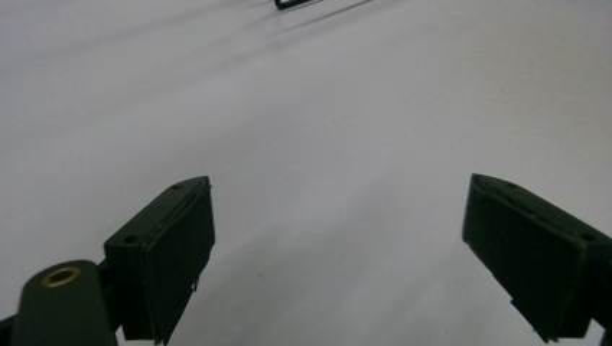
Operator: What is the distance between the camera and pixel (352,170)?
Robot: 6.1 inches
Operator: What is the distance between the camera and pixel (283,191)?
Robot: 5.8 inches
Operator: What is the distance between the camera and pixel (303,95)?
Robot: 7.2 inches
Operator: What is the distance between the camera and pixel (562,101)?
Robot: 7.7 inches
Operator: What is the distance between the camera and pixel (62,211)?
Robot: 5.3 inches
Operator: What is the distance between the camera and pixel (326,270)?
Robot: 5.0 inches
